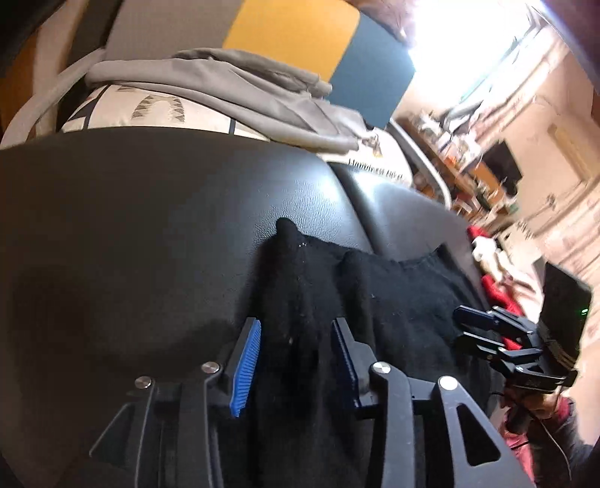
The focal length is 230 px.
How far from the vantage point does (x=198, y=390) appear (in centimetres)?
6.5

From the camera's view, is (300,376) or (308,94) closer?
(300,376)

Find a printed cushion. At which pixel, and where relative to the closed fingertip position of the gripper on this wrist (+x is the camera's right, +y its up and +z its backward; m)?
[150,109], offset (-0.288, 0.338, -0.187)

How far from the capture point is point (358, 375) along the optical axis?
0.252 feet

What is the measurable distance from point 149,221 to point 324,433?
0.619 feet

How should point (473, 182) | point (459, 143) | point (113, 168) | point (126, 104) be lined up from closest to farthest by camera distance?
point (113, 168) → point (126, 104) → point (459, 143) → point (473, 182)

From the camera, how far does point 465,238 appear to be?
0.510 meters

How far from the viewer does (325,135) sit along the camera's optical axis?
0.529 metres

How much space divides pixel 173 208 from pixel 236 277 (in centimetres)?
7.7

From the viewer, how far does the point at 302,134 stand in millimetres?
500

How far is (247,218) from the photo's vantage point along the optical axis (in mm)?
191

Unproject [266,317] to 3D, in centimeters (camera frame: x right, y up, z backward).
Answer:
(-1.8, -3.5, -14.2)

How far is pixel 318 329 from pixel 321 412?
0.055 metres

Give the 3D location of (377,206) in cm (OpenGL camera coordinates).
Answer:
(11.9, 7.9, -31.1)

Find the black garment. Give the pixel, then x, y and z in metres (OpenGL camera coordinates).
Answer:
(394, 297), at (0.092, -0.033, -0.199)

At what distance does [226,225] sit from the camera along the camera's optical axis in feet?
0.583

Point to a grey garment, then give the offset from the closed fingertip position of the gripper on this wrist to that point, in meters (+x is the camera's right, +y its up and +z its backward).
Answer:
(225, 79), offset (-0.162, 0.461, -0.267)

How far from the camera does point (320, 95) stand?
0.626 meters

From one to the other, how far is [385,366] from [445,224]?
1.671 ft

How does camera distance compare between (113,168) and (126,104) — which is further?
(126,104)
